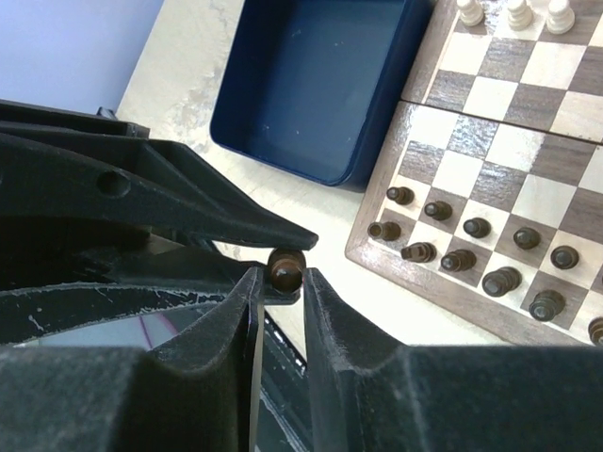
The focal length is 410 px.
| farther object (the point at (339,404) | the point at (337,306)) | the point at (337,306) |
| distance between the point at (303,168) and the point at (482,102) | 182 mm |
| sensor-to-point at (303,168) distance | 429 mm |
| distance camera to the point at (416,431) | 35 mm |
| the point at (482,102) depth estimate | 308 mm |
